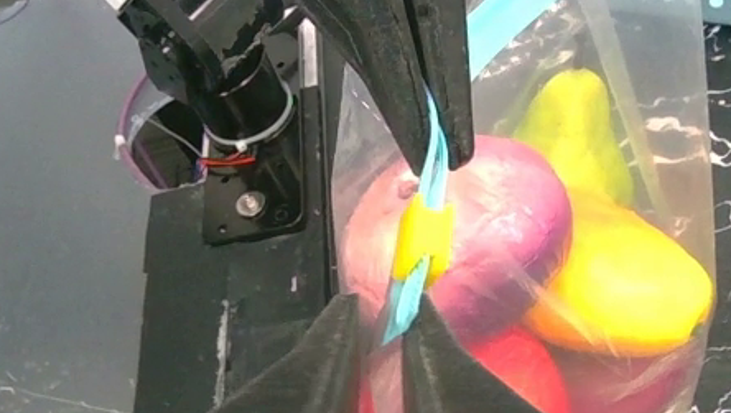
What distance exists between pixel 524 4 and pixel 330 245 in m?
0.308

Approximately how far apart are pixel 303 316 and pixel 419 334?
313mm

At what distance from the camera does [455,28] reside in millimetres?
142

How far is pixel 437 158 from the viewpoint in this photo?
0.474 feet

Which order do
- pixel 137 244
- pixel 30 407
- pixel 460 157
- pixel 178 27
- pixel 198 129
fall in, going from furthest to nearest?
pixel 198 129 > pixel 137 244 > pixel 30 407 > pixel 178 27 > pixel 460 157

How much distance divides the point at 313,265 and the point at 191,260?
84 mm

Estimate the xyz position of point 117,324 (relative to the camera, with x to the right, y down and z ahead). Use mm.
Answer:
(-156, 75, 453)

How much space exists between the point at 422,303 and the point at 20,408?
38.8 centimetres

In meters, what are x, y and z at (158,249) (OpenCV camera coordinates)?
(-0.137, 0.029, 0.479)

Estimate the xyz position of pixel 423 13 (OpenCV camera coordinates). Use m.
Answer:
(0.011, -0.037, 0.138)

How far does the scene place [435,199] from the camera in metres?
0.139

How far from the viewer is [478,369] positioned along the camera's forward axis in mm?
102

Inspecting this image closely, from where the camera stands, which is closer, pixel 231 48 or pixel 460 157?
pixel 460 157

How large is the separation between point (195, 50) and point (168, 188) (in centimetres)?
13.8

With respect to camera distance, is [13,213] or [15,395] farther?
[13,213]

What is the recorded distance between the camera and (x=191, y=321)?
0.439 m

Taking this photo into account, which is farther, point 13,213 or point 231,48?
point 13,213

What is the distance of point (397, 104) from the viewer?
0.476 feet

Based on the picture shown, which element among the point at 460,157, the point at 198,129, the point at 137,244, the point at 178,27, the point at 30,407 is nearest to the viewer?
the point at 460,157

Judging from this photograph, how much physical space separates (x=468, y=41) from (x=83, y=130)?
19.38 inches

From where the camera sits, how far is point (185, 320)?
0.441 metres

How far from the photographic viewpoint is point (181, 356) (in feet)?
1.398

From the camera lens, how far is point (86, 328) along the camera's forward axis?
45.8 centimetres
